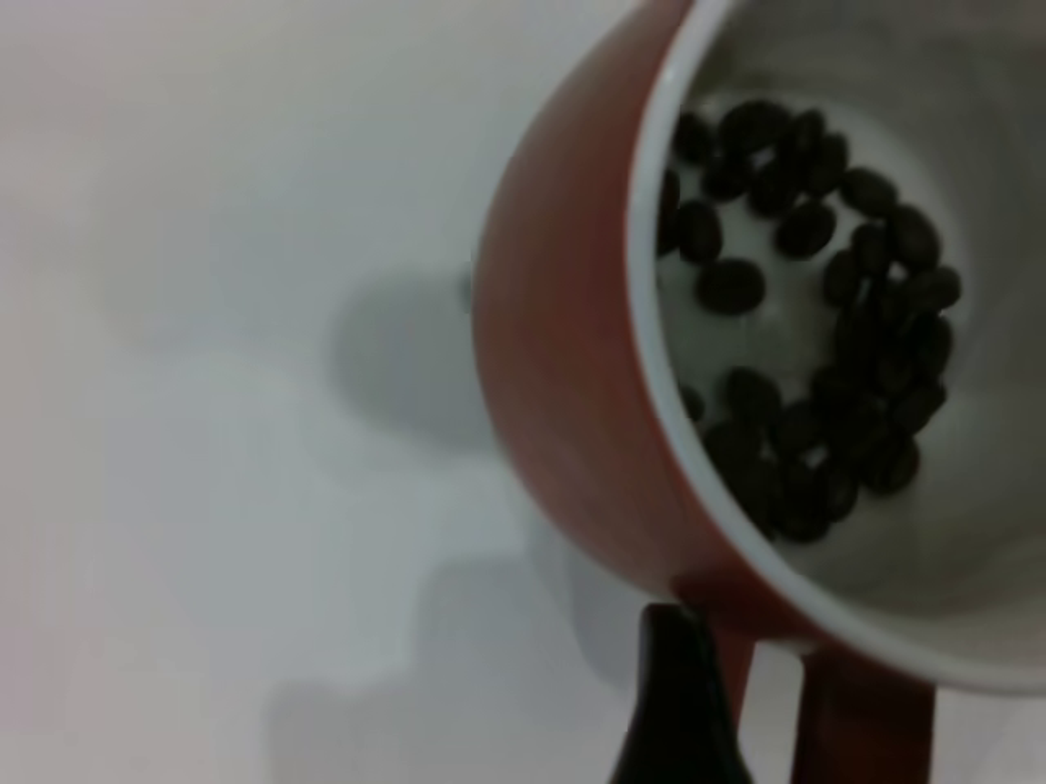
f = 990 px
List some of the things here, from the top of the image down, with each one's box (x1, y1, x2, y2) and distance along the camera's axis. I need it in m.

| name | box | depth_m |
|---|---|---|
| coffee bean | [840, 167, 897, 217] | 0.176 |
| coffee bean | [775, 201, 837, 260] | 0.175 |
| coffee bean | [886, 206, 941, 273] | 0.176 |
| coffee bean | [852, 224, 891, 278] | 0.176 |
| coffee bean | [822, 250, 861, 307] | 0.177 |
| coffee bean | [696, 260, 767, 315] | 0.174 |
| coffee bean | [901, 268, 963, 314] | 0.176 |
| coffee bean | [905, 315, 953, 379] | 0.177 |
| coffee bean | [726, 368, 783, 428] | 0.175 |
| coffee bean | [891, 382, 946, 434] | 0.175 |
| coffee bean | [771, 400, 822, 456] | 0.176 |
| coffee bean | [703, 421, 762, 474] | 0.174 |

